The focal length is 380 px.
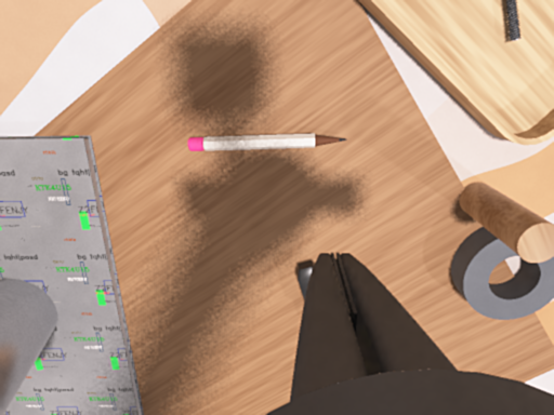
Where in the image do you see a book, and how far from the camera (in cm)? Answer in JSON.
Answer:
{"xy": [73, 275], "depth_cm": 25.5}

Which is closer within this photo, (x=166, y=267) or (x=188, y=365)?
(x=166, y=267)

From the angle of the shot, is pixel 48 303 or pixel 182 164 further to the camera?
pixel 48 303

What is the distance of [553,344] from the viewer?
0.28 meters

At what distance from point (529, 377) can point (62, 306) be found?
35.0cm

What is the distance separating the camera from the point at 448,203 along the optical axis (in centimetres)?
24.3

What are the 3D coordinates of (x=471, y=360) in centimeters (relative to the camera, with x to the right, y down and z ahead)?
(14.7, 11.6, 28.8)

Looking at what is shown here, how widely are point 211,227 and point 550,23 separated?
0.22 meters

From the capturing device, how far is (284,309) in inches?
10.77

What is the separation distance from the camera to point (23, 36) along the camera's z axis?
21.2 cm

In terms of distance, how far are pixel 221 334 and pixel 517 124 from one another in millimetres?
239

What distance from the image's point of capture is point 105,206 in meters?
0.25

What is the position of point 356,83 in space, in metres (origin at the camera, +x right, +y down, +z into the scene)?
(0.045, -0.071, 0.218)

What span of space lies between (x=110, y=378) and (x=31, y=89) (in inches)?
8.24

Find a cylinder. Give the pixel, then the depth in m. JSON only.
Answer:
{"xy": [510, 222], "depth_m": 0.191}

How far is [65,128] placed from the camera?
0.23 m

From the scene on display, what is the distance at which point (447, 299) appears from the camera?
0.27 meters

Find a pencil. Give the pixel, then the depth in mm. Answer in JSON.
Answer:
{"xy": [260, 142], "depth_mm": 223}

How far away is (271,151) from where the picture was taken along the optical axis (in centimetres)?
23.2
